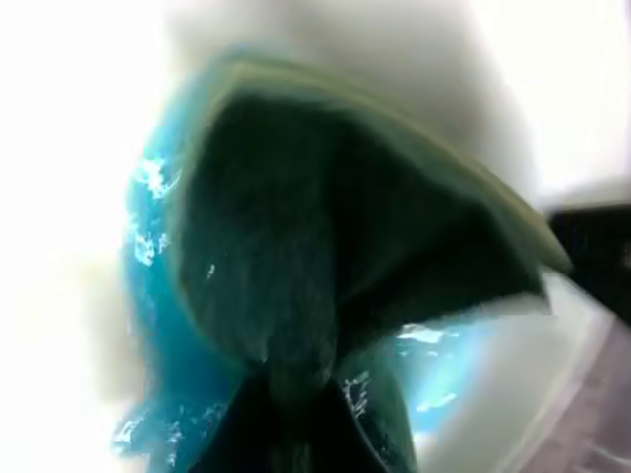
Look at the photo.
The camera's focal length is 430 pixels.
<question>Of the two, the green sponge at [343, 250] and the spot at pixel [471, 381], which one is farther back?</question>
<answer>The spot at pixel [471, 381].</answer>
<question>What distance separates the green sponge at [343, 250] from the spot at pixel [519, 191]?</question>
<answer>About 62 mm.</answer>
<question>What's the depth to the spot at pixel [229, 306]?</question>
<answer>About 94 mm.</answer>
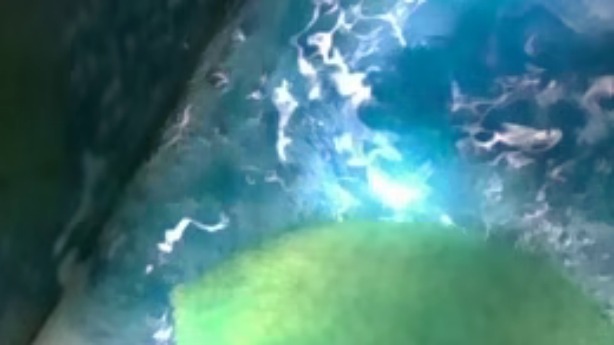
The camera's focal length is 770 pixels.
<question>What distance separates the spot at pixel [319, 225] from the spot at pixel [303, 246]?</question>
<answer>About 3 mm.</answer>
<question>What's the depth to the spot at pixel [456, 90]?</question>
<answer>About 81 mm.</answer>
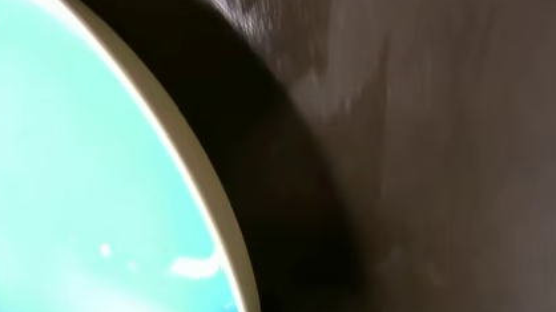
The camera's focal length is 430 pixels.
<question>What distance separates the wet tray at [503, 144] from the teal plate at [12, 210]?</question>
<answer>About 119 mm.</answer>
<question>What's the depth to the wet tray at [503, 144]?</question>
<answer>About 73 mm.</answer>
